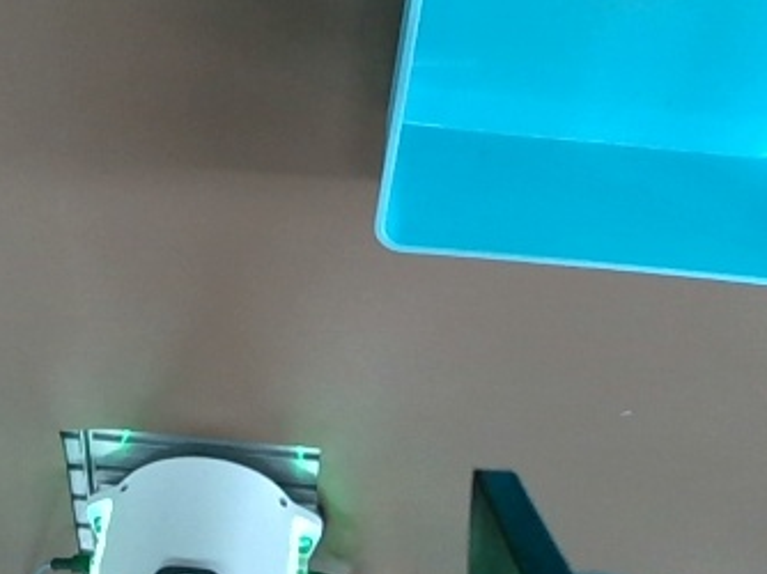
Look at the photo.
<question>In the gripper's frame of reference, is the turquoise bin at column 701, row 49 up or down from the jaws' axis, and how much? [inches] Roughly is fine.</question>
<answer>The gripper should go 3 in up.</answer>
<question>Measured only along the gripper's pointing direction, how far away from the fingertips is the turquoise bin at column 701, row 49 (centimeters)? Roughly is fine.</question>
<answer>31 cm along the approach axis.</answer>
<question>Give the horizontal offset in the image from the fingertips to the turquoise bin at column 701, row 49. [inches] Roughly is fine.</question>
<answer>Estimate: 9 in right.</answer>
